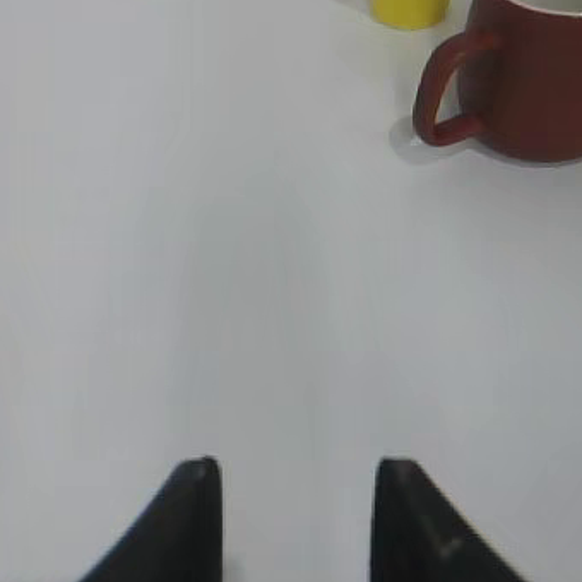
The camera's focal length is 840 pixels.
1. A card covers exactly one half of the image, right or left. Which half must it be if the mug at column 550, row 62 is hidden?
right
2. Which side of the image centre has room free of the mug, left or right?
left
